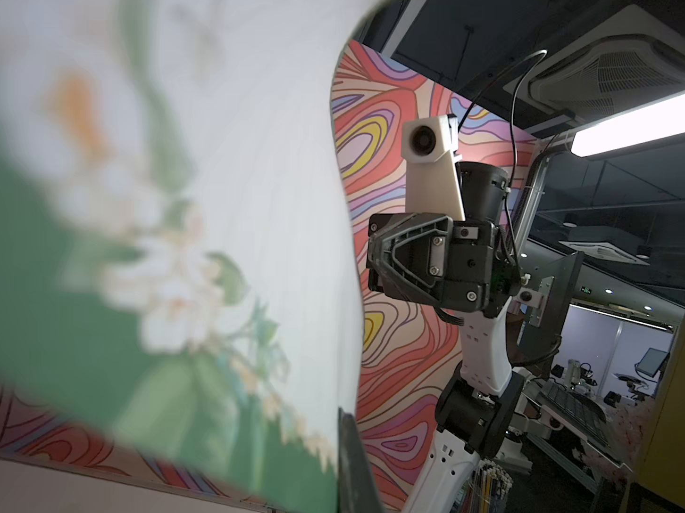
- Determine whether the spot at column 646, row 143 is positioned farther from the camera than the spot at column 415, row 173.
[a] Yes [b] No
- a
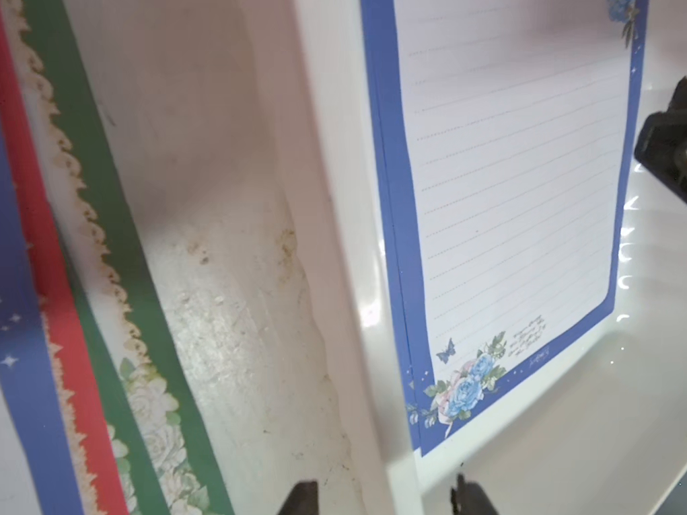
- Determine whether the spot at column 156, row 15 is positioned farther from the camera than the spot at column 602, row 491.
[a] Yes [b] No
- b
